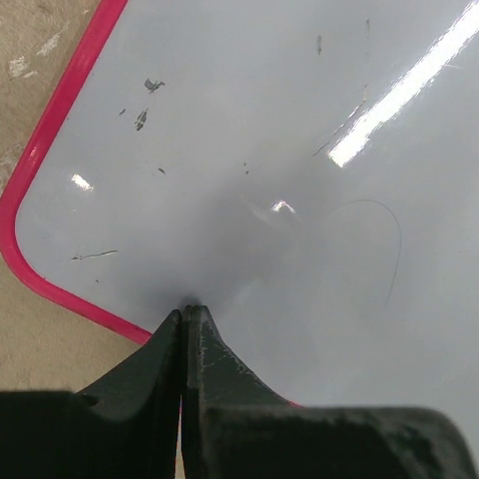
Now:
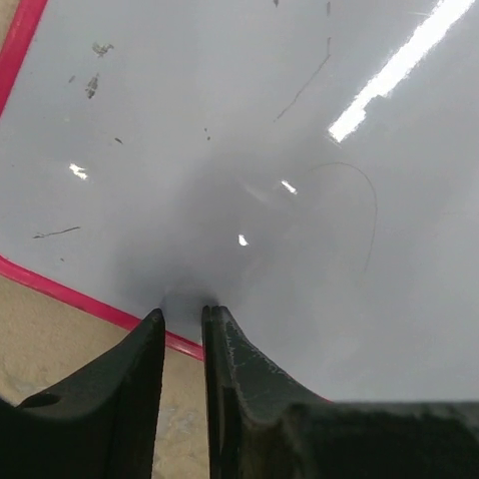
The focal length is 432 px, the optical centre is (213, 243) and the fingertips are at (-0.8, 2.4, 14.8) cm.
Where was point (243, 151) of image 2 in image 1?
[277, 185]
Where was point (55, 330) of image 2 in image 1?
[82, 348]
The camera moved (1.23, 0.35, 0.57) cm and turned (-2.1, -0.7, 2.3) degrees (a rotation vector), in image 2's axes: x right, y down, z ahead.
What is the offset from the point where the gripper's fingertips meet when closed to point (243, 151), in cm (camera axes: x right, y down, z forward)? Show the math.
Same point in image 1: (277, 185)
Lens distortion: small
Without the rotation = (277, 185) rotated by (2.1, 0.7, -2.3) degrees = (280, 166)
Disparity in x = 280 - 243 = 37 px
Pixels from centre = 280 - 213 = 67 px
Depth = (focal length · move right - pixels from centre · move ahead) / disparity = (432 · 1.23 - 67 · 0.57) / 37 = (531.36 - 38.19) / 37 = 493.17 / 37 = 13.3 cm
Right of the camera = (x - centre x) · depth / focal length = (243 - 213) · 13.3 / 432 = 0.9 cm
Down from the camera = (y - centre y) · depth / focal length = (151 - 243) · 13.3 / 432 = -2.8 cm
From the fingertips = (right, down, depth) - fingertips = (0.9, -2.8, 13.3) - (-0.8, 2.4, 14.8) = (1.7, -5.2, -1.5) cm
Between the fingers? no
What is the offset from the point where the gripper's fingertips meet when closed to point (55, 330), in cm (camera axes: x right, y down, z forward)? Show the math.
Same point in image 1: (82, 348)
Lens distortion: small
Without the rotation = (82, 348) rotated by (2.1, 0.7, -2.3) degrees = (93, 336)
Disparity in x = 93 - 55 = 38 px
Pixels from centre = 93 - 213 = -120 px
Depth = (focal length · move right - pixels from centre · move ahead) / disparity = (432 · 1.23 - (-120) · 0.57) / 38 = (531.36 - (-68.4)) / 38 = 599.76 / 38 = 15.8 cm
Right of the camera = (x - centre x) · depth / focal length = (55 - 213) · 15.8 / 432 = -5.8 cm
Down from the camera = (y - centre y) · depth / focal length = (330 - 243) · 15.8 / 432 = 3.2 cm
From the fingertips = (right, down, depth) - fingertips = (-5.8, 3.2, 15.8) - (-0.8, 2.4, 14.8) = (-5.0, 0.8, 1.0) cm
Between the fingers? maybe
